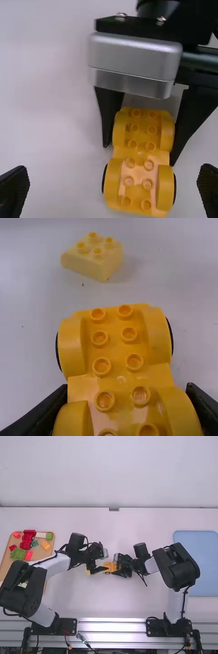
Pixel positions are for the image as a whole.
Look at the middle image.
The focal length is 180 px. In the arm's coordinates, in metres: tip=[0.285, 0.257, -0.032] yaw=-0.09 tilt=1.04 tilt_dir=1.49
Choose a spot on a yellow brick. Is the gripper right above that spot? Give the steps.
Yellow brick: at (91, 258)
Spot straight below the gripper: (128, 394)
Gap right in the picture ≈ -0.028 m
Gap up in the picture ≈ 0.104 m
Picture right, in the arm's axes = (cos(yaw), sin(yaw)) = (cos(-0.09), sin(-0.09)) = (0.996, -0.090)
Picture up, in the arm's axes = (-sin(yaw), cos(yaw)) = (0.090, 0.996)
Move = gap right · picture right + gap up · picture up = -0.028 · (0.996, -0.090) + 0.104 · (0.090, 0.996) = (-0.019, 0.106) m
Goal = tip + move = (0.285, 0.257) + (-0.019, 0.106) = (0.266, 0.363) m
Distance to move = √((-0.019)² + 0.106²) = 0.108 m
Lined up (within 0.02 m)? 0.108 ≥ 0.02, so no
